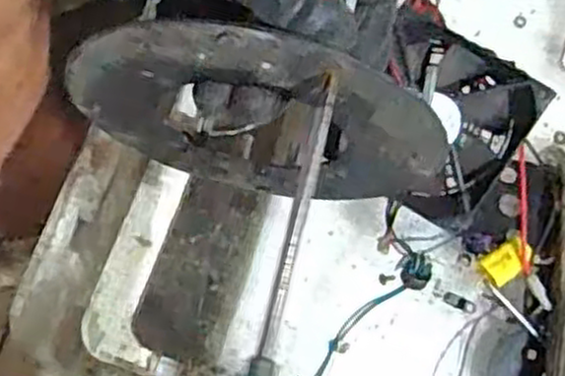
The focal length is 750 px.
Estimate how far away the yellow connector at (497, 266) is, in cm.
41.2
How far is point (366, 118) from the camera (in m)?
0.344
